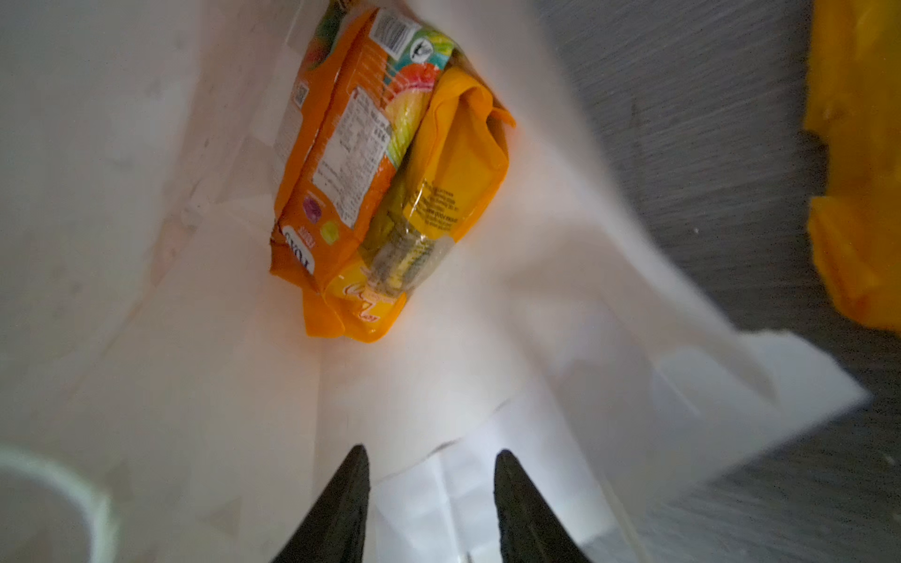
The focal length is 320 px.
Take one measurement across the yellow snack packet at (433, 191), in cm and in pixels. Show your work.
Physical size ≈ 17.0 cm
Edges: (348, 335), (492, 94)
Size in the image = √((492 − 348)² + (335 − 94)²) = 281 px
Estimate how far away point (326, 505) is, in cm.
7.2
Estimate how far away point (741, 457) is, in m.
0.112
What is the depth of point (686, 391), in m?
0.125
